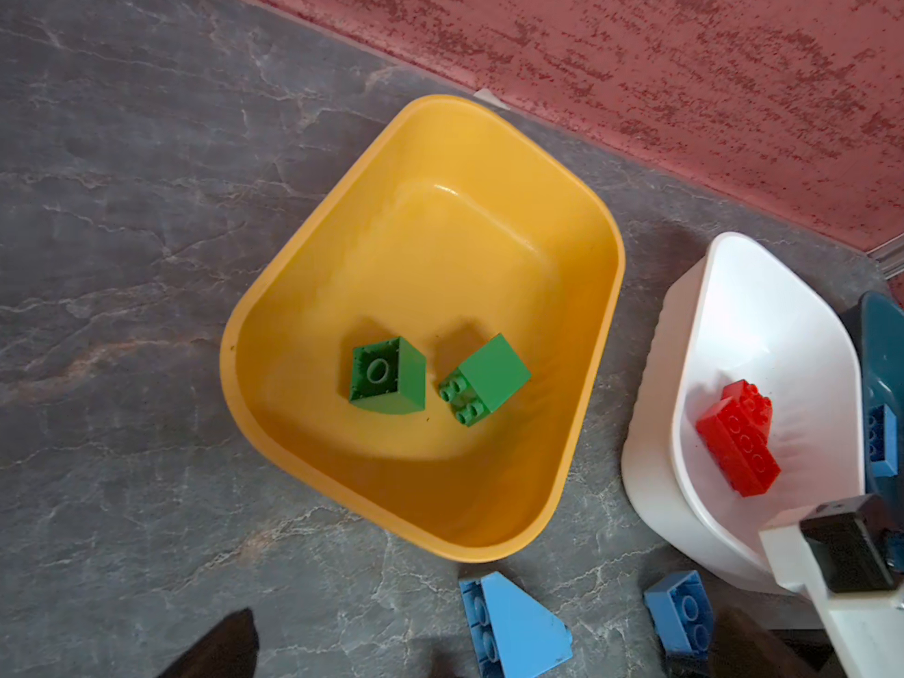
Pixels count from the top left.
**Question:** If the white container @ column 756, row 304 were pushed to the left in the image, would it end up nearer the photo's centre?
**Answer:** yes

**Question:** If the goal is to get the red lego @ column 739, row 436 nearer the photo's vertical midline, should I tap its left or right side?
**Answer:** right

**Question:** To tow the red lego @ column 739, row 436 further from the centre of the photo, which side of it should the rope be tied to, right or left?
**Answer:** right

